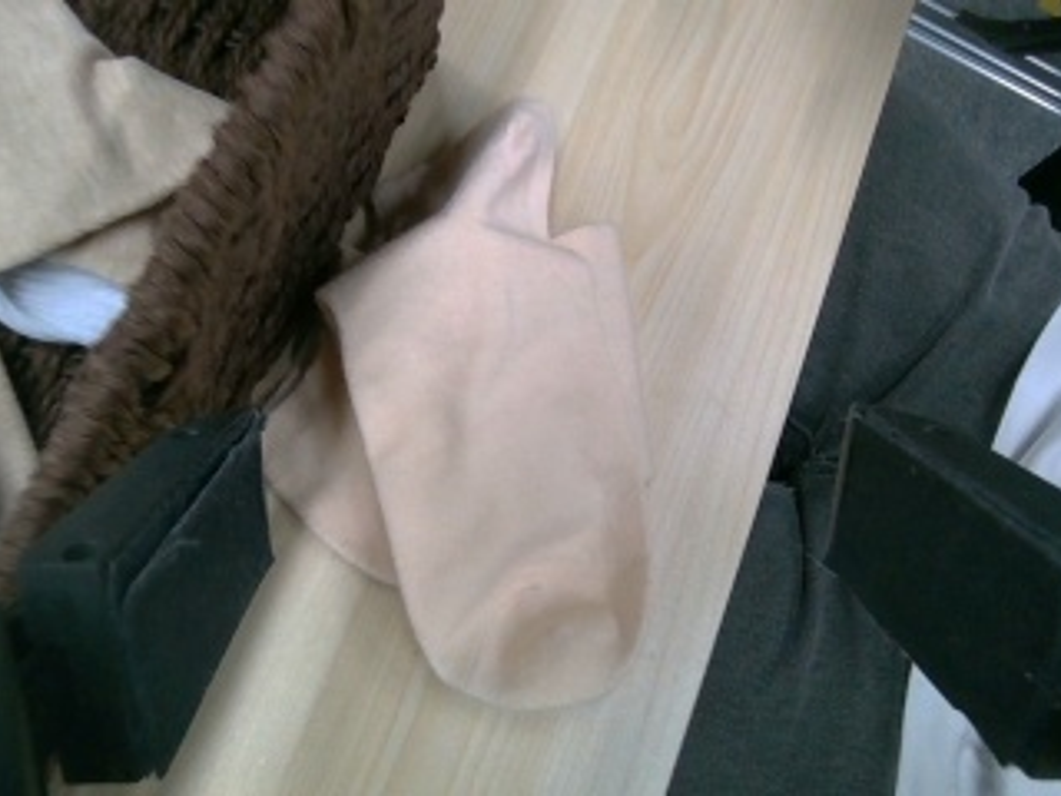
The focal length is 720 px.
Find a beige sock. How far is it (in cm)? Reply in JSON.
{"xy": [459, 432], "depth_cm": 20.2}
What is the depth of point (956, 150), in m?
0.348
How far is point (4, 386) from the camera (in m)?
0.181
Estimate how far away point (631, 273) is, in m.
0.240
